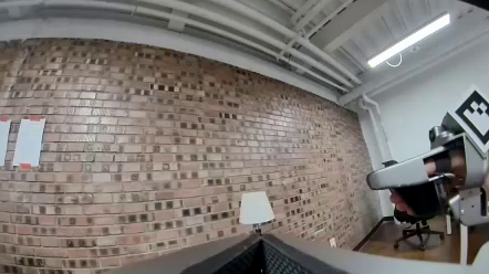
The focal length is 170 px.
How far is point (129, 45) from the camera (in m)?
0.985
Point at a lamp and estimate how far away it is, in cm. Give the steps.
Location: (257, 210)
Edge pixels: (240, 212), (272, 212)
Size in the image = 272 - 240 = 32 px
Physical size ≈ 18.0 cm
Depth = focal length * physical size / size in the image = 170 * 18.0 / 32 = 95.6 cm
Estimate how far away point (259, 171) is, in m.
1.343
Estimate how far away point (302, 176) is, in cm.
161.1
